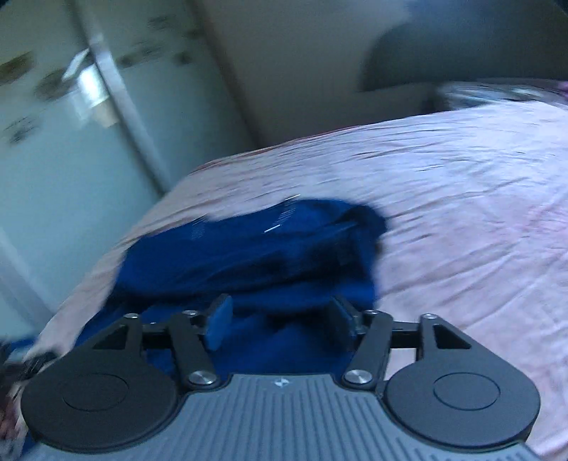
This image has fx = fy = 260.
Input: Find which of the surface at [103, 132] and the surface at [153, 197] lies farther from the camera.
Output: The surface at [153, 197].
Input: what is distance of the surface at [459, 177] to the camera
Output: 29.2 centimeters.
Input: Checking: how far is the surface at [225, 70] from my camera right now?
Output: 137.2 centimeters.
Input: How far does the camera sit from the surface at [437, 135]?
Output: 41.6 centimeters.
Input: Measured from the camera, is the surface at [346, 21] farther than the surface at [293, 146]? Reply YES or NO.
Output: YES.
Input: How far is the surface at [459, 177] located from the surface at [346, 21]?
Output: 122.8 centimeters.
